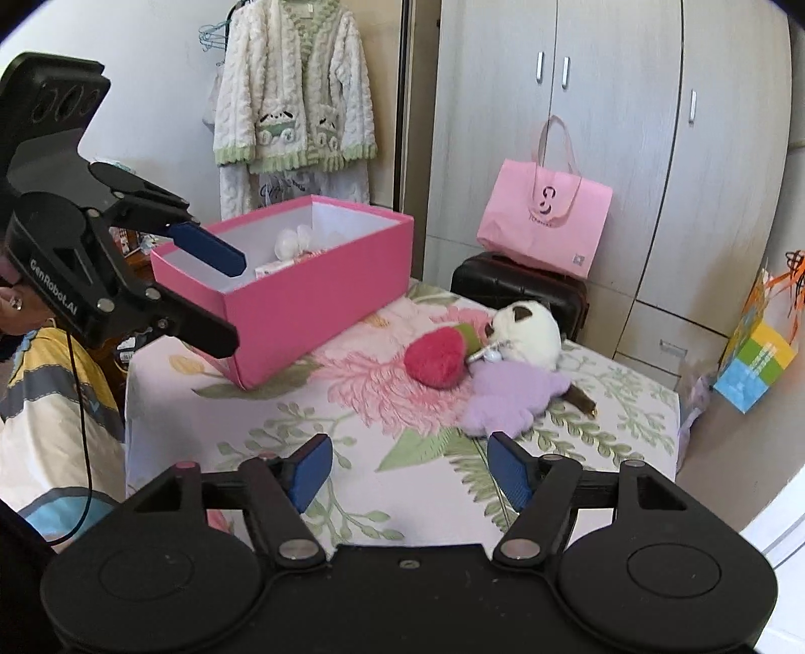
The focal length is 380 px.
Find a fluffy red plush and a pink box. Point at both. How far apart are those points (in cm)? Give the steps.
Fluffy red plush: pixel (434, 357), depth ≈ 35.8 cm
Pink box: pixel (283, 314), depth ≈ 34.8 cm
Gap across the image ≈ 15.1 cm
Depth gap = 35.8 - 34.8 = 1.0 cm
Straight-line distance = √(gap across the image² + depth gap²) = √(15.1² + 1.0²) = 15.1 cm
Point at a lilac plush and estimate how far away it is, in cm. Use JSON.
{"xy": [509, 391], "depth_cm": 33.1}
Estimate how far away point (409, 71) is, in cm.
101.5
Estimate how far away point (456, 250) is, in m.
1.182
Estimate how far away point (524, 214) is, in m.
0.893
